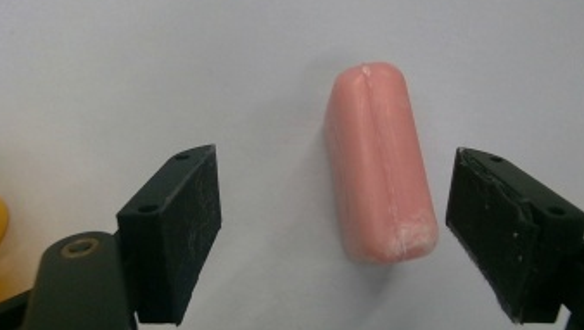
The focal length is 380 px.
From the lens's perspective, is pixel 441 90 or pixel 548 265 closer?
pixel 548 265

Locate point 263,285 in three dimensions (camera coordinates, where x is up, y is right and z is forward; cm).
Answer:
(-5.7, -1.3, 17.6)

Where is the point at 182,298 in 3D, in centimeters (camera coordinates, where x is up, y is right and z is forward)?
(-2.9, -2.4, 8.2)

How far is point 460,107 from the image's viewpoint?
7.86 inches

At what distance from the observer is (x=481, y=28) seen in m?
0.212

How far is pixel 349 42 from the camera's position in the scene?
0.687 ft

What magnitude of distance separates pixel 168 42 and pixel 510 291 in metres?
0.198

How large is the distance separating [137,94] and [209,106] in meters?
0.038

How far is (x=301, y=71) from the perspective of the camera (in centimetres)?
20.5

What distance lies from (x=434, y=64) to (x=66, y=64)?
0.198 metres

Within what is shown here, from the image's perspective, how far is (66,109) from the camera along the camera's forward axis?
199 millimetres

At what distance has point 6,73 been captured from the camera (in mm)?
204

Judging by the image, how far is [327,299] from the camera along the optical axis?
0.174m

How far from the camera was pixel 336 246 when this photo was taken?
0.181 metres

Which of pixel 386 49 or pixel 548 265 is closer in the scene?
pixel 548 265

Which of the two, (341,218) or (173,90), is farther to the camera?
(173,90)

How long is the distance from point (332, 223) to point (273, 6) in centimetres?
12.6

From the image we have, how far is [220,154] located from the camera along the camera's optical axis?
0.632 feet

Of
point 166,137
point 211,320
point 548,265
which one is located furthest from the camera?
point 166,137

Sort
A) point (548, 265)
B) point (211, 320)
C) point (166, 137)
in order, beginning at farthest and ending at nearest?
point (166, 137), point (211, 320), point (548, 265)

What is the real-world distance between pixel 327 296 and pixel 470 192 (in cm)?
10.2

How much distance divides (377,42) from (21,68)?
0.190 m

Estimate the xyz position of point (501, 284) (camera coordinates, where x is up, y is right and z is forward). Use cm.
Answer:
(-2.7, 4.7, 8.1)
